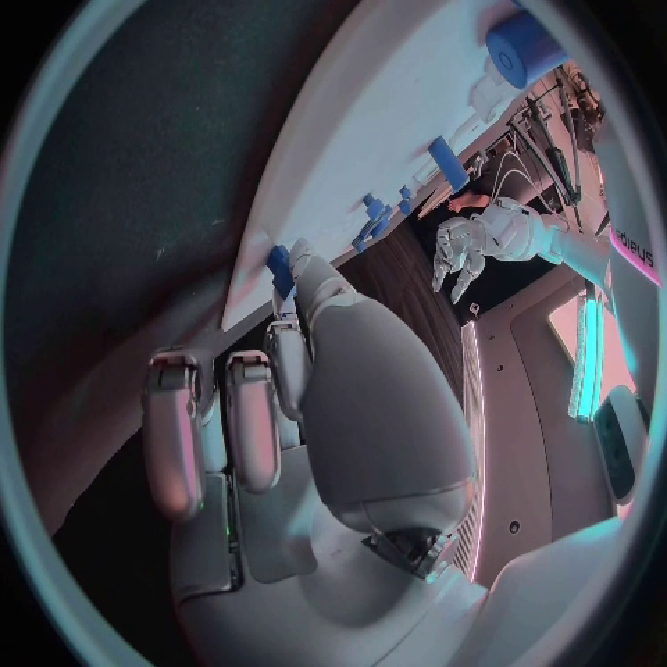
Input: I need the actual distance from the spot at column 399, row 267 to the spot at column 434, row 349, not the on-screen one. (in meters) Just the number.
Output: 0.63
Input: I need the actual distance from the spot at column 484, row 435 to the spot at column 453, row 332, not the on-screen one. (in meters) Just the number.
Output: 1.16
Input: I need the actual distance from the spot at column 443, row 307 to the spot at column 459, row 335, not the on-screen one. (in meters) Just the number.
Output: 0.55
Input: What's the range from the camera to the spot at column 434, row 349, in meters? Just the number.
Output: 1.45
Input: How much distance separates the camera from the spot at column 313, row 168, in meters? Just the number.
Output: 0.06
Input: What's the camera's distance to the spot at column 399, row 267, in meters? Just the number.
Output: 1.48
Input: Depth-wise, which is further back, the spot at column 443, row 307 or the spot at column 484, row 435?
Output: spot at column 443, row 307
